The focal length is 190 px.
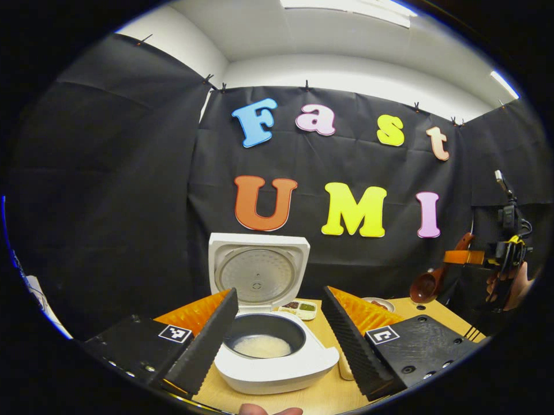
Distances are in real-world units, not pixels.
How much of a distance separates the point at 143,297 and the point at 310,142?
3.946 ft

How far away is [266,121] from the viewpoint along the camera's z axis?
0.915 metres

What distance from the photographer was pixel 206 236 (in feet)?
2.902

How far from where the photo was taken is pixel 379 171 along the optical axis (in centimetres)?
82.9

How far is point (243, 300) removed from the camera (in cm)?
41.9

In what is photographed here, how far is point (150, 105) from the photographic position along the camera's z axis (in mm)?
570

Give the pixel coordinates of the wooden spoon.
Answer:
(429, 285)

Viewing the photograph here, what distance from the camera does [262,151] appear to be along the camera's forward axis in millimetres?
907

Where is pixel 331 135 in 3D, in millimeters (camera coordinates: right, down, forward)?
(288, -442, 887)

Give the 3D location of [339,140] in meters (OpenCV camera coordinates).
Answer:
(0.325, -0.403, 0.869)

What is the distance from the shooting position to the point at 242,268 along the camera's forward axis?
0.396 meters

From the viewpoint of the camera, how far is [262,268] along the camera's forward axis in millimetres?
410

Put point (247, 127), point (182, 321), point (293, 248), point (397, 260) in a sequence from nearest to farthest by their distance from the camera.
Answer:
point (182, 321) → point (293, 248) → point (397, 260) → point (247, 127)

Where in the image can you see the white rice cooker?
[276,369]

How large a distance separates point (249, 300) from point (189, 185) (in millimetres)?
738

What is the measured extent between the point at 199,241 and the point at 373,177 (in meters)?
0.972

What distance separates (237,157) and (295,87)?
0.646 meters

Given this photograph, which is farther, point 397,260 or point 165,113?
point 397,260

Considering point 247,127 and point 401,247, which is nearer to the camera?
point 401,247
